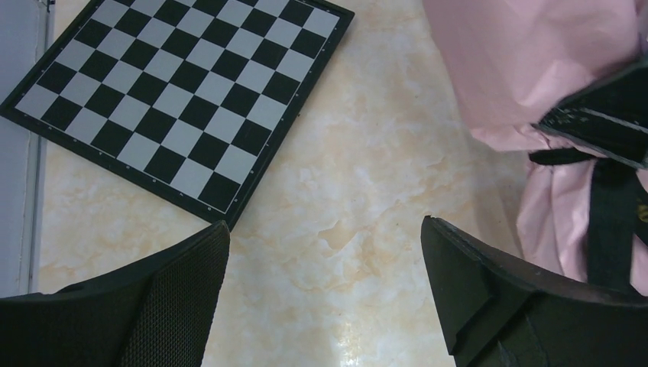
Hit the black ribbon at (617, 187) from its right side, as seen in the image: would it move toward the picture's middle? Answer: yes
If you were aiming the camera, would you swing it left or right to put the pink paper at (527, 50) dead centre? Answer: right
